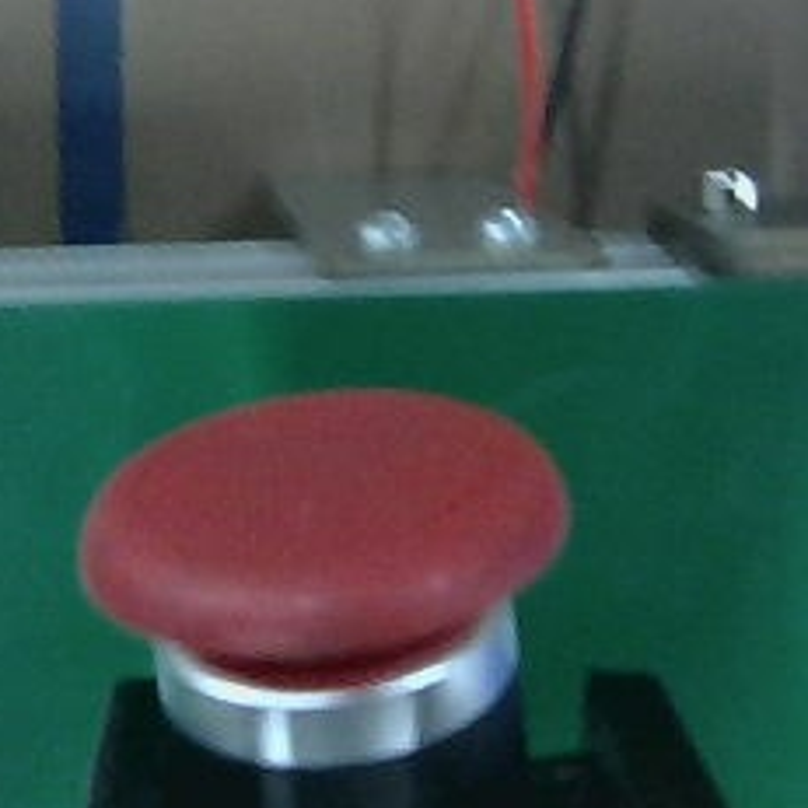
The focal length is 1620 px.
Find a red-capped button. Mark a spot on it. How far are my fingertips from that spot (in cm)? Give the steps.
Where the fingertips would meet: pixel (385, 789), depth ≈ 16.0 cm
Red-capped button: pixel (320, 540), depth ≈ 13.8 cm
Forward = object depth − fingertip depth = 13.8 − 16.0 = -2.2 cm
Right of the fingertips ≈ -0.7 cm
Down from the fingertips ≈ -2.9 cm
Total distance = √(forward² + right² + down²) = √((-2.2)² + (-0.7)² + (-2.9)²) = 3.7 cm
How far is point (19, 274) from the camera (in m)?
0.192
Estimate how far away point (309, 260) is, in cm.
19.3
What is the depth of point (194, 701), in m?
0.137
